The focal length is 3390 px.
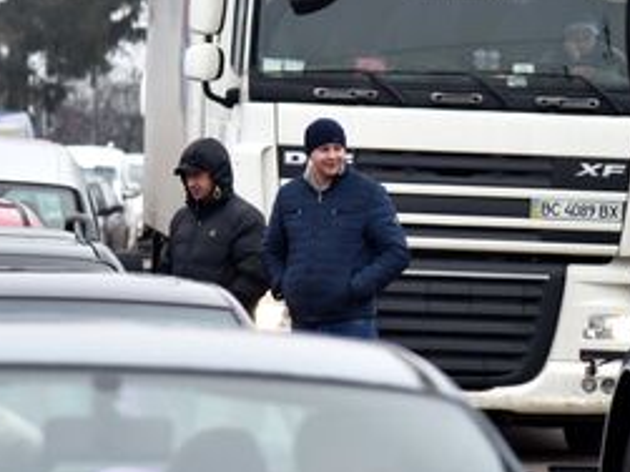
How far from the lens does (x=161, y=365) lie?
5724 millimetres

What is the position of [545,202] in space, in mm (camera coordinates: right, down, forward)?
(1206, -177, 17695)

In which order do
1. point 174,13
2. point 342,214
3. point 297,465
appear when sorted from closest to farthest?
point 297,465 < point 342,214 < point 174,13

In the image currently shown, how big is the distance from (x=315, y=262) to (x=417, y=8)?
261cm

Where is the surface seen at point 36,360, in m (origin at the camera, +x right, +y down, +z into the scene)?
(-0.48, 0.21, 5.78)

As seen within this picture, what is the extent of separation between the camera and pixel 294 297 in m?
15.4

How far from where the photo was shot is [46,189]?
21.9 meters

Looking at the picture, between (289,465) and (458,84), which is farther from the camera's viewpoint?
(458,84)

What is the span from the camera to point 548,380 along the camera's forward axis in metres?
17.7

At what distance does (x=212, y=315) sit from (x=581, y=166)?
9507 mm

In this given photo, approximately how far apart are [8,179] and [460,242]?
4746mm

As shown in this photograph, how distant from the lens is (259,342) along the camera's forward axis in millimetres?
6017

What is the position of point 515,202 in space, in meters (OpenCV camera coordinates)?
(1.05, -0.18, 17.68)

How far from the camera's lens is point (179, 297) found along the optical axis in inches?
335

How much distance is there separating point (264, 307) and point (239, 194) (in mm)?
666

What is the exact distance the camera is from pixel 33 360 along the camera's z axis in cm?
578

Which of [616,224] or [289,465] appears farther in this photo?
[616,224]

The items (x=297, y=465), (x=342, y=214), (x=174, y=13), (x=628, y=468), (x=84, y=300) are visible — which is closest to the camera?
(x=297, y=465)

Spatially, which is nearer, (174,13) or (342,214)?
(342,214)

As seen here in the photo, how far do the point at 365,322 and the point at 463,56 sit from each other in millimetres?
2538

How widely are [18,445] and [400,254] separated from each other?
381 inches

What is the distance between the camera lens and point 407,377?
589 centimetres

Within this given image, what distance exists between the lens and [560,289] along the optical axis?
1768 centimetres
